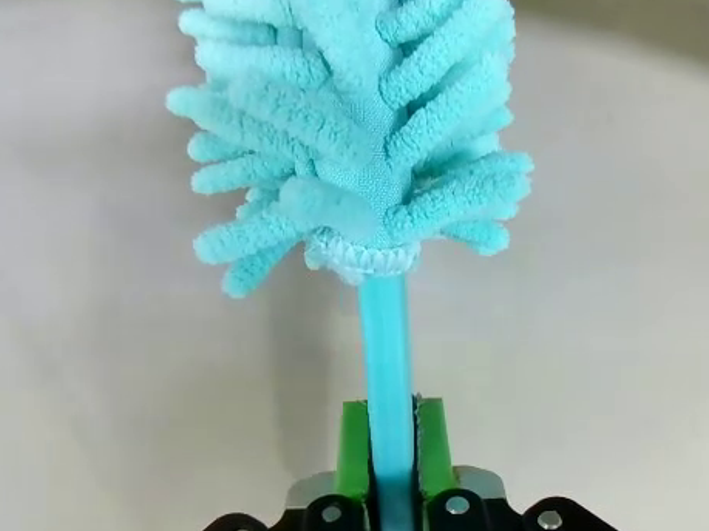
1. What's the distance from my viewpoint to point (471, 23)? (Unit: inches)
4.0 in.
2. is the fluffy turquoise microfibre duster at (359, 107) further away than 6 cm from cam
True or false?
True.
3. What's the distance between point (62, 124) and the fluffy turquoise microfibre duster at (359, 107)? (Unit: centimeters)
11.8 cm.
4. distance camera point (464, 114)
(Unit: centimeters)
10.5 cm.
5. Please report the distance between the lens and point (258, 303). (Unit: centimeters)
18.7 cm.
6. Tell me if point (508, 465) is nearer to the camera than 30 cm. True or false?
True.
